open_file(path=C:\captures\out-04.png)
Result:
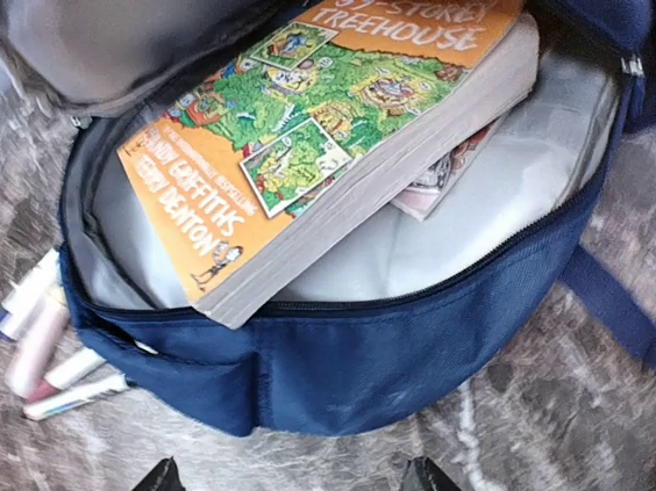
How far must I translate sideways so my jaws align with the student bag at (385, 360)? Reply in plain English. The horizontal offset in the image from the tool tip to the student bag at (385, 360) is 0.039 meters right.
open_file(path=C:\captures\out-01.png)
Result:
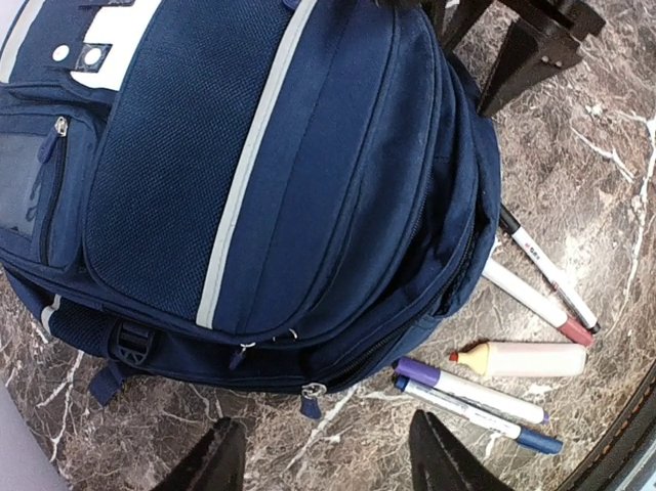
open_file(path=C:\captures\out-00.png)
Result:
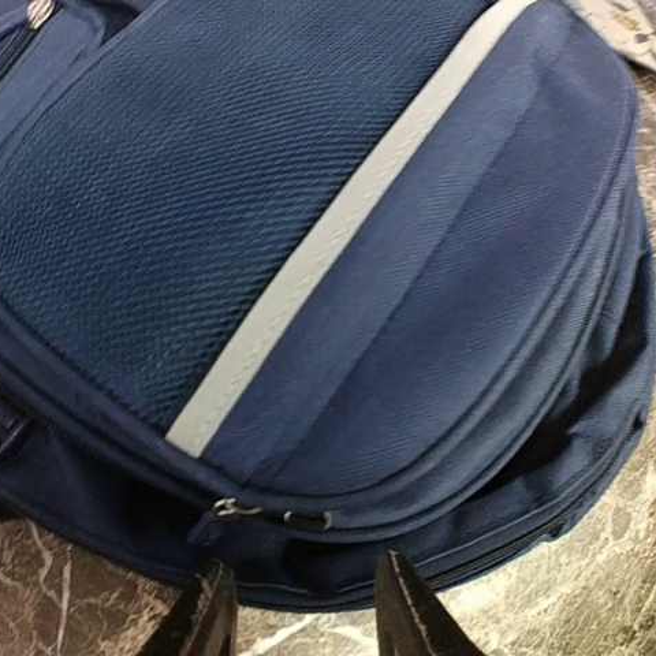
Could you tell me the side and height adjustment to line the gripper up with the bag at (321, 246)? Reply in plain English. To face the bag at (321, 246) head-on, the hand should translate 0.003 meters right and 0.060 meters up.
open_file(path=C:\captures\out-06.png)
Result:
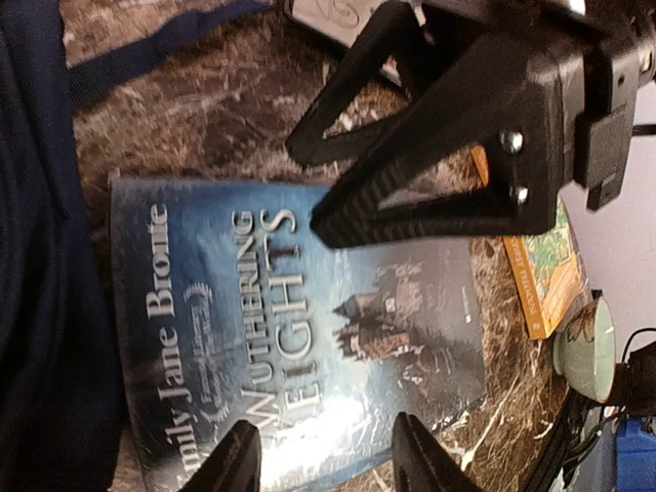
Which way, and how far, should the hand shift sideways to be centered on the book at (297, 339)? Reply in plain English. Centering the tool tip on the book at (297, 339) calls for a sideways translation of 0.012 meters left.
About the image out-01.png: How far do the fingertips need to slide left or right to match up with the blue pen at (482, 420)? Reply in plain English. The left-right offset of the blue pen at (482, 420) with respect to the end effector is 0.108 meters right.
